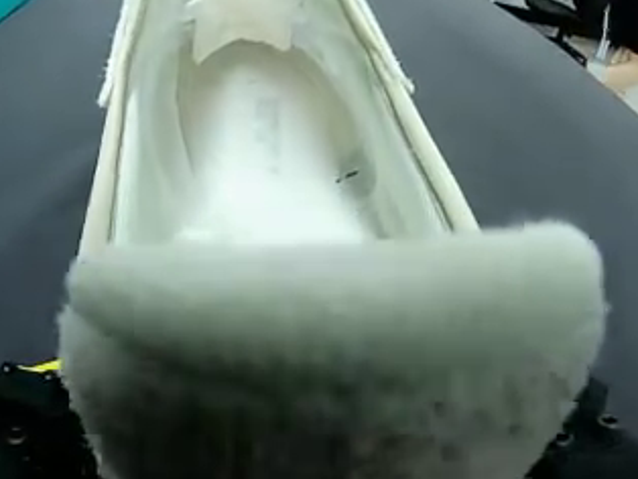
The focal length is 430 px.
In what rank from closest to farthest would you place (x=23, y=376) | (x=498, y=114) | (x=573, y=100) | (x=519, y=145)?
1. (x=23, y=376)
2. (x=519, y=145)
3. (x=498, y=114)
4. (x=573, y=100)

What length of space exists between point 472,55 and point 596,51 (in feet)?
12.64

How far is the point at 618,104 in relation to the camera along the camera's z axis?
1.149ft

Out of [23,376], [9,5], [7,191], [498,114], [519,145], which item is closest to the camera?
[23,376]

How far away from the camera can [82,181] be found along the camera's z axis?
0.633 ft

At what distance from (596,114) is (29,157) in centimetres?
44.2

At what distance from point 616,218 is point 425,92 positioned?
0.534ft

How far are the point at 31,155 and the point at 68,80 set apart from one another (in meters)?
0.10

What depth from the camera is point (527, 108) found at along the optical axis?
0.988 ft

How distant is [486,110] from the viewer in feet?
0.94

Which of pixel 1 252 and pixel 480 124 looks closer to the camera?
pixel 1 252

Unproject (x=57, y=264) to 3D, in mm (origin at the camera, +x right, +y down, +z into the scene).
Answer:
(-109, 14, 157)

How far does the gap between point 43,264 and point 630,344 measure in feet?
0.87

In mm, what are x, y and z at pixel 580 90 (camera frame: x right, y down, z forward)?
(265, -139, 353)

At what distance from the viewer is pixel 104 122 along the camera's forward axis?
9.05 inches

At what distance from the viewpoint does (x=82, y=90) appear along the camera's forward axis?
255mm

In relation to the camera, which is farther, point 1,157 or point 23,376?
point 1,157

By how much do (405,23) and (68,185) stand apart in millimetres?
373

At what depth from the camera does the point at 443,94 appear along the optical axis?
297mm

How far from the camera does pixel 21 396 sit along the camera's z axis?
5.9 cm

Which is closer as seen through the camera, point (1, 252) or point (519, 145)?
point (1, 252)

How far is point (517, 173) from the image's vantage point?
0.780ft

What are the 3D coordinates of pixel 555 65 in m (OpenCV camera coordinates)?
(0.264, -0.180, 0.391)
